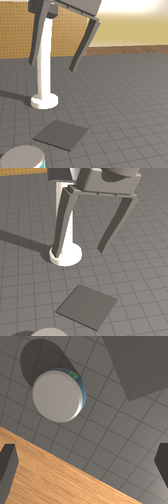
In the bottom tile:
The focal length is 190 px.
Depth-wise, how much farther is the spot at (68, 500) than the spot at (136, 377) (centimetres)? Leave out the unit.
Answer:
104.6
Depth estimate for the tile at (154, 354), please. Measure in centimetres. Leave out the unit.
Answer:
25.8
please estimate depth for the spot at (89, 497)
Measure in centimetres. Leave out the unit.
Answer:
126.0
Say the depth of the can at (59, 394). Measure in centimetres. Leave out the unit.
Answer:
28.1
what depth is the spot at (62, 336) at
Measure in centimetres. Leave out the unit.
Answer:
28.0
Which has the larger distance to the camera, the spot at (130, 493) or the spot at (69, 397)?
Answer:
spot at (130, 493)
